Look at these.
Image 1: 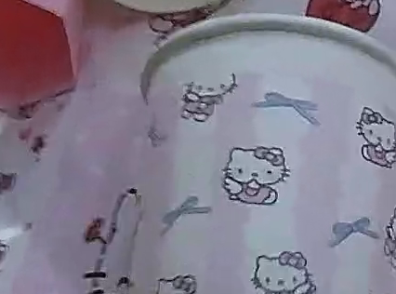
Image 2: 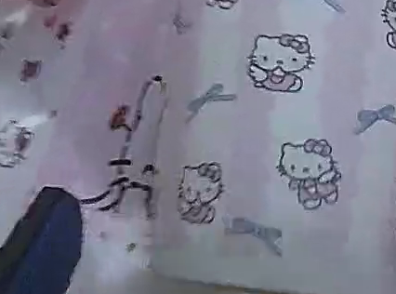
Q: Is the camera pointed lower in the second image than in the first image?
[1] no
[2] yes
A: [2] yes
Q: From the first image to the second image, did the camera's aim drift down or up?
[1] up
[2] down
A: [2] down
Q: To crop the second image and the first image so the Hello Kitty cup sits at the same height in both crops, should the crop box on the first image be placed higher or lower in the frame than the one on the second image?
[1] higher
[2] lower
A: [2] lower
